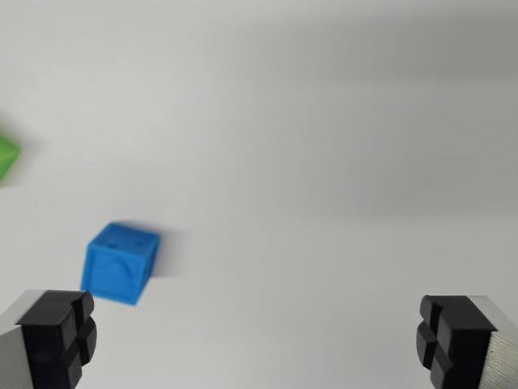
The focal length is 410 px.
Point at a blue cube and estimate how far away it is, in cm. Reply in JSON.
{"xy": [120, 263], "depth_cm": 38.5}
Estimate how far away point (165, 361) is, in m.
0.48
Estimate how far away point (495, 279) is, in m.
0.45
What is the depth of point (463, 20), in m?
0.36
